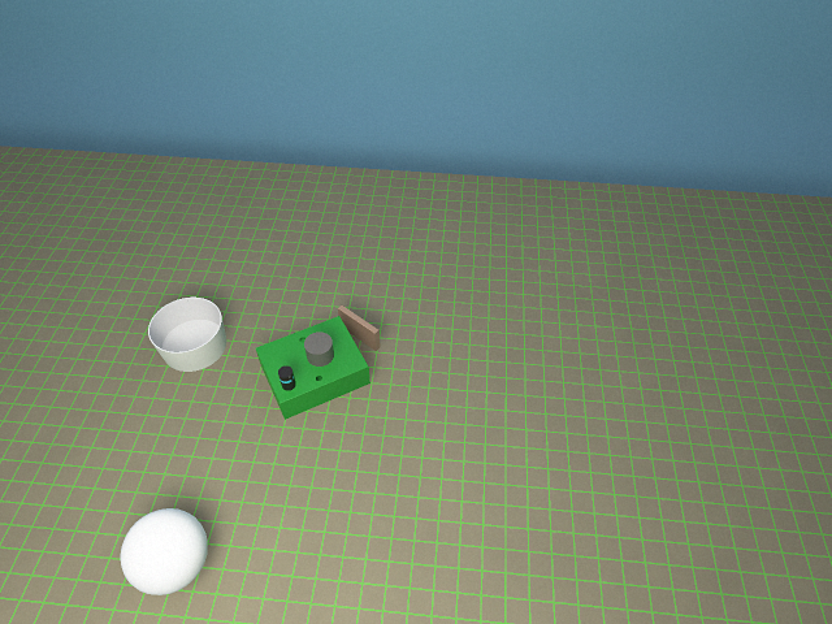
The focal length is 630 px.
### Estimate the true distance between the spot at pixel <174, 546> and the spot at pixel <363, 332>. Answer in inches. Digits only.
11.1

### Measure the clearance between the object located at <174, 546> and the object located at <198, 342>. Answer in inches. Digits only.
6.6

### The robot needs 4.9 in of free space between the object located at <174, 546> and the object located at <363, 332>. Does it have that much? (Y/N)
Y

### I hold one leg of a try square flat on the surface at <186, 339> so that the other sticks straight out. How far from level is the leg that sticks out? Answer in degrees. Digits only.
90

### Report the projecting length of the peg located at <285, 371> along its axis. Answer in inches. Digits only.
0.9

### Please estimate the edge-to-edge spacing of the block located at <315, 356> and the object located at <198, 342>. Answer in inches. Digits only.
1.7

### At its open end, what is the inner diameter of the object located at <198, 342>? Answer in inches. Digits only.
2.9

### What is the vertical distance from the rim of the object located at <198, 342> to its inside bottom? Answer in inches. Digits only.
1.3

